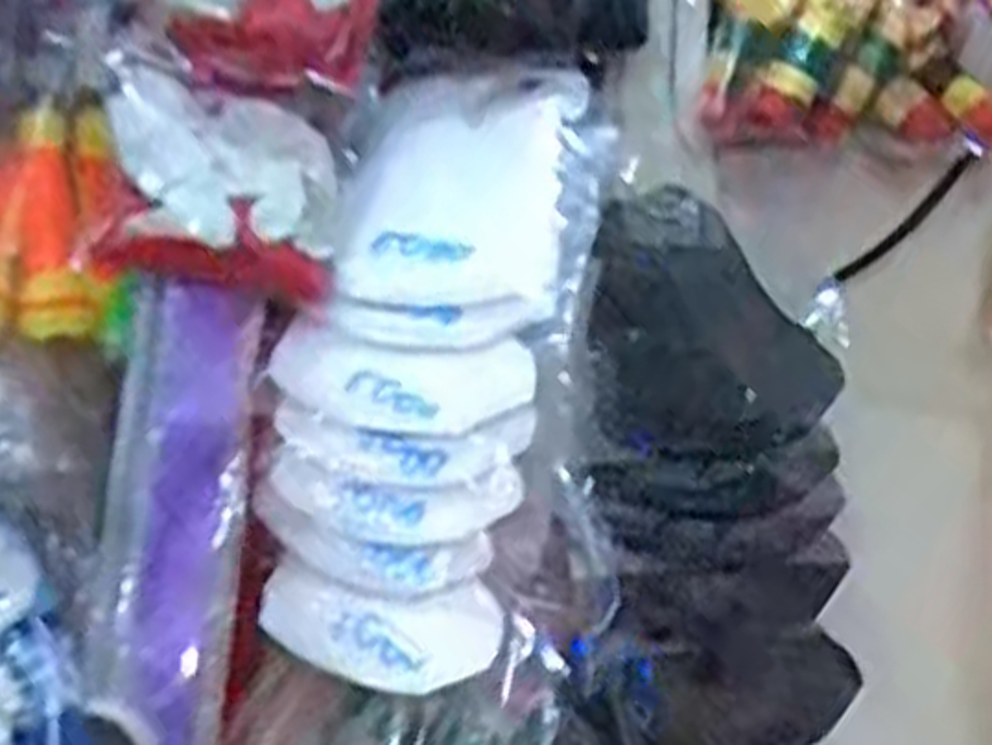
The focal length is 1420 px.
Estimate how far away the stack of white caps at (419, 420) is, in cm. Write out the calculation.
Edges: (447, 75), (351, 683)
True size ≈ 27.8 cm
Size in the image = √((447 - 351)² + (683 - 75)²) = 616 px
Depth = focal length · true size / size in the image = 1420 · 27.8 / 616 = 64.1 cm
